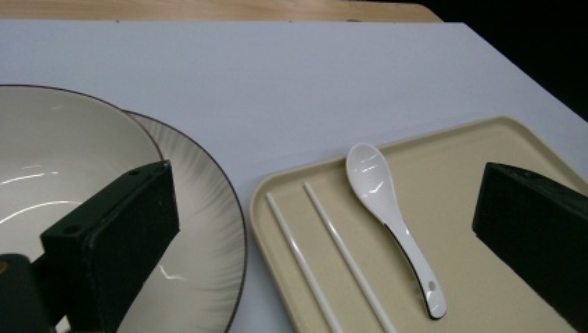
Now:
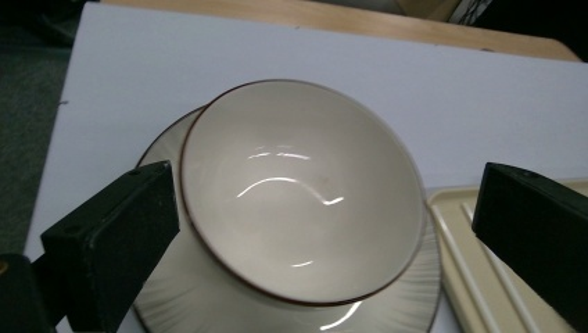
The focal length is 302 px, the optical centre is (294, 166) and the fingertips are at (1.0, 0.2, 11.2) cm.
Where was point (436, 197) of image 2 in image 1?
[266, 184]
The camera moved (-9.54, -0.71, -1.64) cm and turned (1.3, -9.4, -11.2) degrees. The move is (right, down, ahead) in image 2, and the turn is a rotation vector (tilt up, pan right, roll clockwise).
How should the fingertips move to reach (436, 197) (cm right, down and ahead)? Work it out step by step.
In image 1: (266, 184)
Lens distortion: small
With the camera's turn undone = (266, 184) rotated by (-1.3, 9.4, 11.2) degrees = (312, 190)
Disparity in x = 312 − 436 = -124 px
Pixels from centre = 312 − 294 = 18 px
Depth = (focal length × move right − pixels from centre × move ahead) / disparity = (302 × (-9.54) − 18 × (-1.64)) / (-124) = (-2881.08 − (-29.52)) / (-124) = -2851.56 / (-124) = 23.0 cm
Right of the camera = (x − centre x) × depth / focal length = (436 − 294) × 23.0 / 302 = 10.8 cm
Down from the camera = (y − centre y) × depth / focal length = (197 − 166) × 23.0 / 302 = 2.4 cm
Offset = (right, down, depth) − fingertips = (10.8, 2.4, 23.0) − (1.0, 0.2, 11.2) = (9.8, 2.2, 11.8) cm
Between the fingers? no
